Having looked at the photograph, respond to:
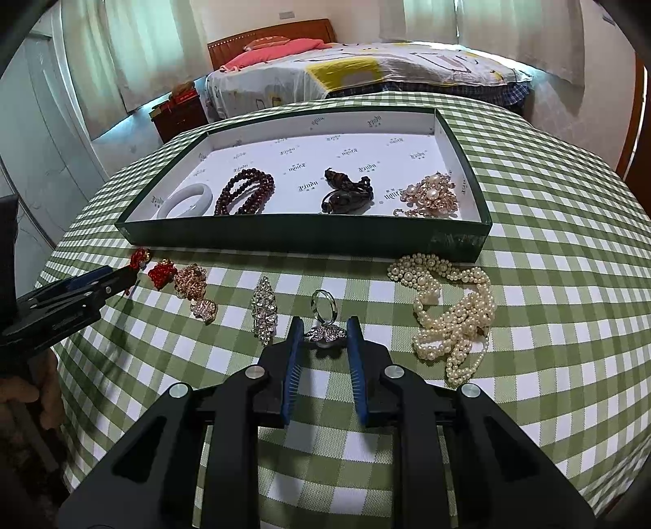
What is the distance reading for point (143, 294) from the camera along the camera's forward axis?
171 mm

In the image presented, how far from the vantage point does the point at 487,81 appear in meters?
0.712

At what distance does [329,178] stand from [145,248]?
0.200 metres

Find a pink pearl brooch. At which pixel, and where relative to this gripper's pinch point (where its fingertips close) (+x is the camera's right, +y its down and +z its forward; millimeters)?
[431, 193], offset (75, -86, 37)

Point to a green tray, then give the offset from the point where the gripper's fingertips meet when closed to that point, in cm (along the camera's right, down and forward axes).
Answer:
(284, 234), offset (-2.7, -5.4, 2.6)

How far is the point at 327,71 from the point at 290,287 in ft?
1.958

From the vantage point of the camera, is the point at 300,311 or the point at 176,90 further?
the point at 176,90

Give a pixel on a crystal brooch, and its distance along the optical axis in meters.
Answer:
(263, 311), 0.139 meters

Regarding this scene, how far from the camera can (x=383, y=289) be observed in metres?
0.142

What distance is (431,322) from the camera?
0.116m

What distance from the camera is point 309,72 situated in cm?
47.9

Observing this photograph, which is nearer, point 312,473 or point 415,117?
point 312,473

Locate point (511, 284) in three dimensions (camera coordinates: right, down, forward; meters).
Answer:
(0.117, 0.014, 0.126)

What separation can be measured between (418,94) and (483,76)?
0.723 meters

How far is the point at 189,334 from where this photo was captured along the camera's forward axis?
0.464 feet

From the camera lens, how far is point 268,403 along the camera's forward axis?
64mm

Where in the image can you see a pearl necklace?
(452,309)

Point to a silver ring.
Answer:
(323,321)

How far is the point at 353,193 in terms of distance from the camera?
7.12 inches

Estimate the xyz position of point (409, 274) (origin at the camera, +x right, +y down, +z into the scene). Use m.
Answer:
(0.049, 0.007, 0.140)

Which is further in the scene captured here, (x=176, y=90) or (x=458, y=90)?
(x=176, y=90)

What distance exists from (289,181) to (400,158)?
113mm
